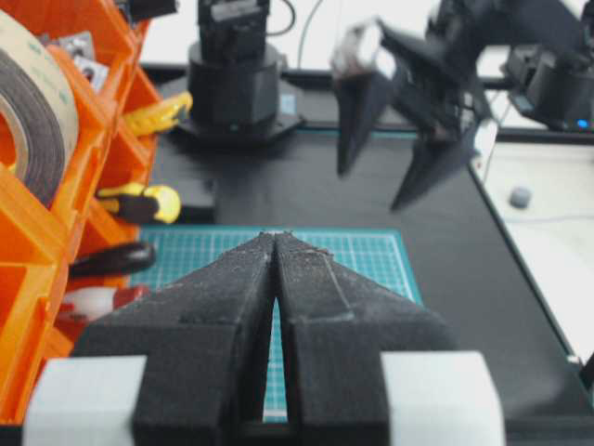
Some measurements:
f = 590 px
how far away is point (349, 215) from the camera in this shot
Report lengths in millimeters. 648 mm.
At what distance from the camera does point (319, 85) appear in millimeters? 896 mm.
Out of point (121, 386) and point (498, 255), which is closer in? Point (121, 386).
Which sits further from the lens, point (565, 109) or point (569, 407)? Point (565, 109).
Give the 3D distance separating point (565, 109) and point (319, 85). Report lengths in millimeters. 348 mm.
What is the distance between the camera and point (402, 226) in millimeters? 636 mm.
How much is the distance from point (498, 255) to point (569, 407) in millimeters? 180 mm.
